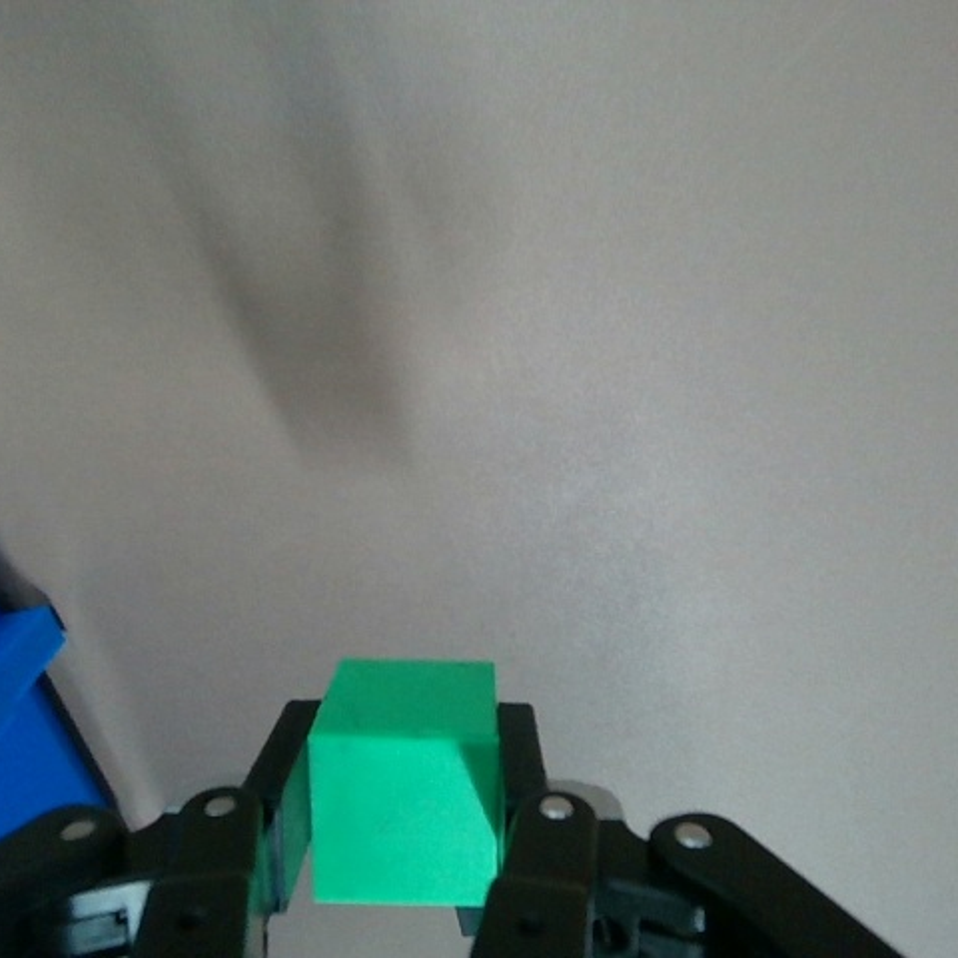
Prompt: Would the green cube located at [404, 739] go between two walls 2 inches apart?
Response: yep

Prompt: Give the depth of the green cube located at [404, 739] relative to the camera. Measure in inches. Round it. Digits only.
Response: 5

